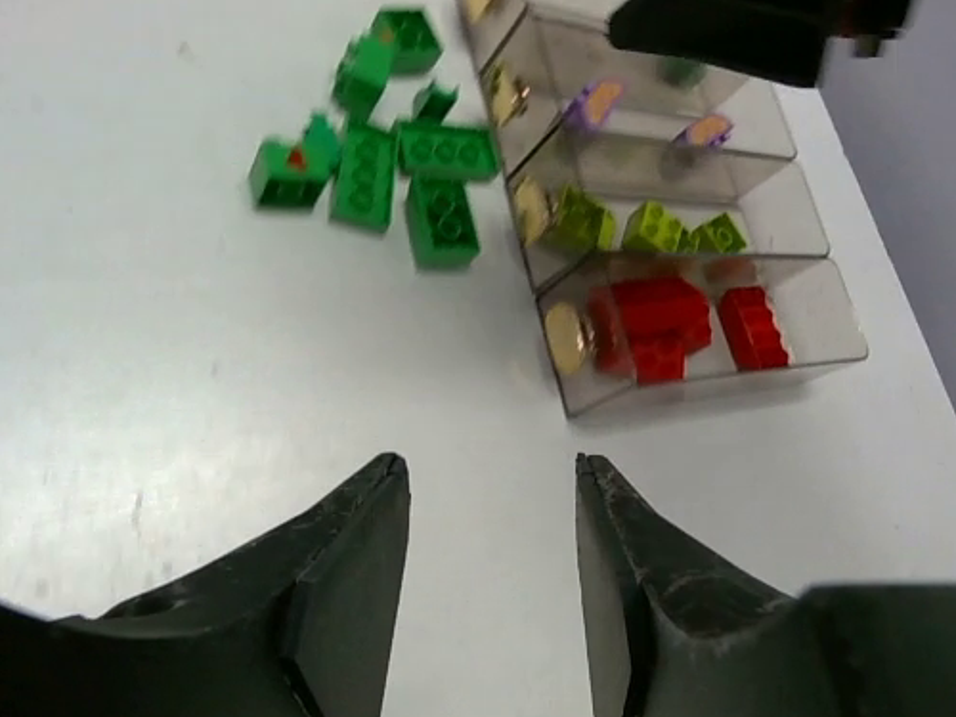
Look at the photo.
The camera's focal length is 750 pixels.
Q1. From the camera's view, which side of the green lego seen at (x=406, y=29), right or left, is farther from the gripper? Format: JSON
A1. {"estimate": "left"}

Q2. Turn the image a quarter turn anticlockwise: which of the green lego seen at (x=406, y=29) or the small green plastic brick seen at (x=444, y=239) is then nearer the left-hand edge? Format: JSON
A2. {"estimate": "the green lego"}

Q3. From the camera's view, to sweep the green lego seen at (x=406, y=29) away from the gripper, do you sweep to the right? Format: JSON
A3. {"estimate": "no"}

